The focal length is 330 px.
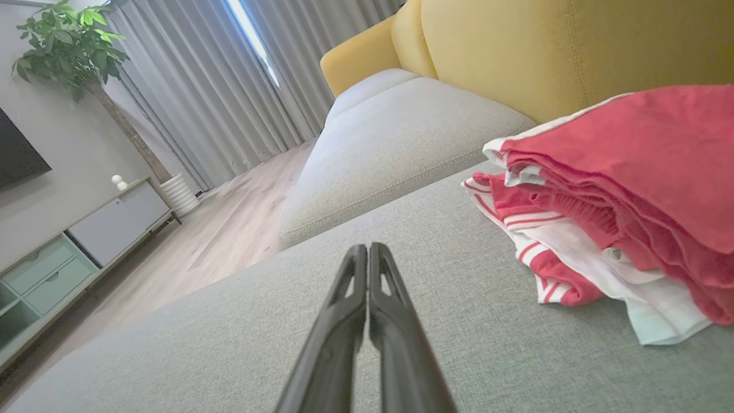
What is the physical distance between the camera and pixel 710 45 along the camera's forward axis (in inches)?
18.55

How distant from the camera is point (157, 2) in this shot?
3.19 m

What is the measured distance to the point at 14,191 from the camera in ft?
6.83

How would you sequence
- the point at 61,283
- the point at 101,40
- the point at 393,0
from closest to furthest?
the point at 61,283 < the point at 101,40 < the point at 393,0

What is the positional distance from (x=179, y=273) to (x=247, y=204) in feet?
2.55

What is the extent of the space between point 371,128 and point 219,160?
335.4cm

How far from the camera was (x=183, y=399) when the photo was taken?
10.52 inches

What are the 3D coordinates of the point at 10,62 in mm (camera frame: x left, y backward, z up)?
(2685, -2402, 1094)

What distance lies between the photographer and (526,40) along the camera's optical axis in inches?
22.71

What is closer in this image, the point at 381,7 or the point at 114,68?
the point at 114,68

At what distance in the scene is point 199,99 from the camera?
3547mm

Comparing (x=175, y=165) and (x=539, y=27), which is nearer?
(x=539, y=27)

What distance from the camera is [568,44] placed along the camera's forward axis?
50.0 centimetres

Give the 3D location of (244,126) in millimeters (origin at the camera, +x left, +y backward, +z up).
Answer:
(1333, -3660, 872)

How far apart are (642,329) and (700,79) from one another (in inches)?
21.66

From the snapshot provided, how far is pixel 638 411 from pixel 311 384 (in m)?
0.16

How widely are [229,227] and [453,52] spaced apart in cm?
170.2

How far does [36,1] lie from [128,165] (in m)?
1.58

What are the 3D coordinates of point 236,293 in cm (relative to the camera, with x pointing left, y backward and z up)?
(16.1, -40.2, -10.8)

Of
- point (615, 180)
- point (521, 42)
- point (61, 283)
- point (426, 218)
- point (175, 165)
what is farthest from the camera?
point (175, 165)

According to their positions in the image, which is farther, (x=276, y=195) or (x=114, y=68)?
(x=114, y=68)

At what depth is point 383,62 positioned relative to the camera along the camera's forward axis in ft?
8.55

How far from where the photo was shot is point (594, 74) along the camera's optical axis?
0.50 meters
